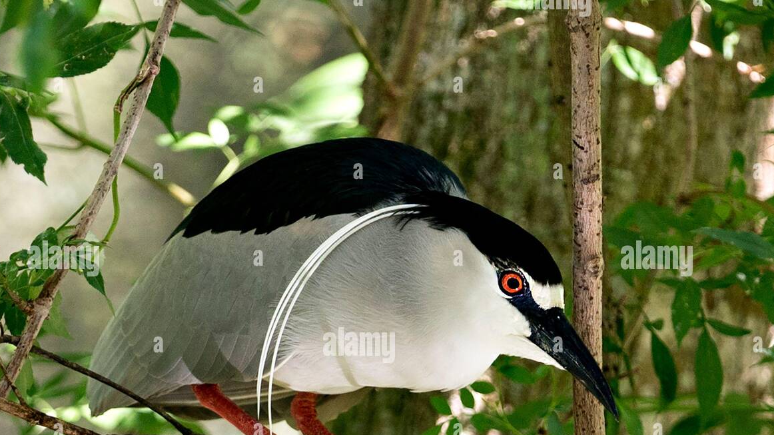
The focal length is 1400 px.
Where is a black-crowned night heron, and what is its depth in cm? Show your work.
Pixel: (332, 299)
Endpoints: (98, 342), (552, 264)
Size in pixels = √((552 - 98)² + (342 - 264)²) = 461 px
Real size ≈ 33.0 cm
Distance = focal length · real size / size in pixels = 1400 · 33.0 / 461 = 100.2 cm
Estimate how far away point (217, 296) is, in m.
1.045
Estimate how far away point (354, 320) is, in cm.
98.2
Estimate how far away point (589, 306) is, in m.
0.902
